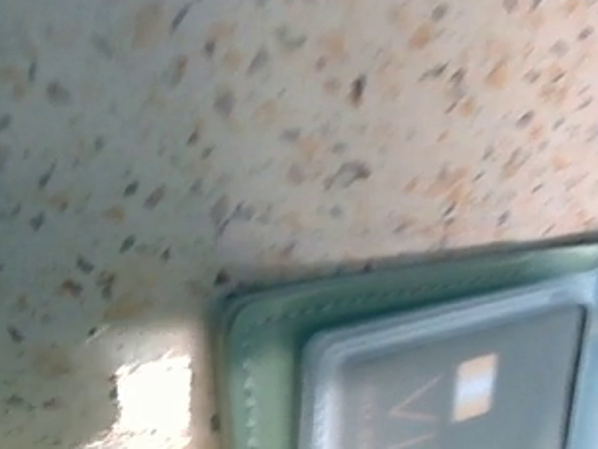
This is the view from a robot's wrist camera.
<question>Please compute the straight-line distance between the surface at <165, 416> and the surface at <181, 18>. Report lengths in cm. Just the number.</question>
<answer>5.4</answer>
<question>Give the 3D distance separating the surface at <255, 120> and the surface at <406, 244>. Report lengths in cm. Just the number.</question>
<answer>3.3</answer>
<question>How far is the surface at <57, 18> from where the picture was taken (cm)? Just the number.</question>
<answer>8.9</answer>
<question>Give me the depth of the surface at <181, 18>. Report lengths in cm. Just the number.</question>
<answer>9.5</answer>
